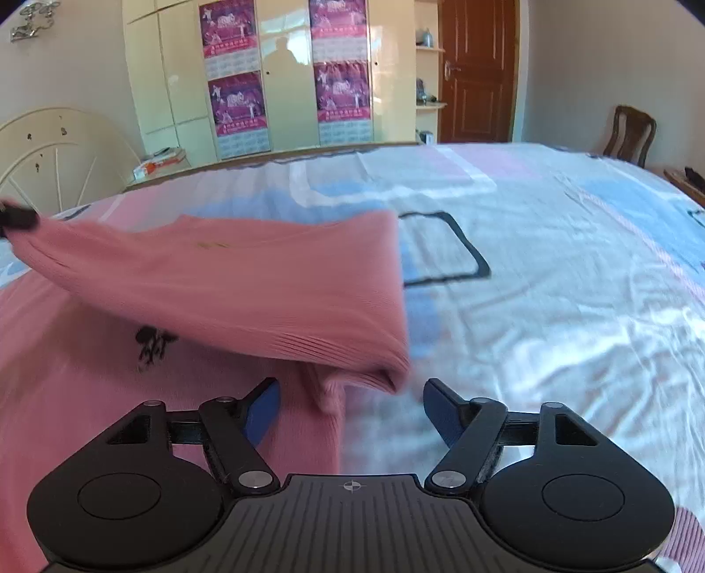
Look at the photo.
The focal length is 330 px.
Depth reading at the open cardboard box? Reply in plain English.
This photo doesn't show any open cardboard box.
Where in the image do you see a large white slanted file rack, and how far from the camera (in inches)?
No large white slanted file rack in view, so I can't say.
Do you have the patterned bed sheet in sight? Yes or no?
yes
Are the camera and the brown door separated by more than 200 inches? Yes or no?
no
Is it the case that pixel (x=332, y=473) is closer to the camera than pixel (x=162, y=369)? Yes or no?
yes
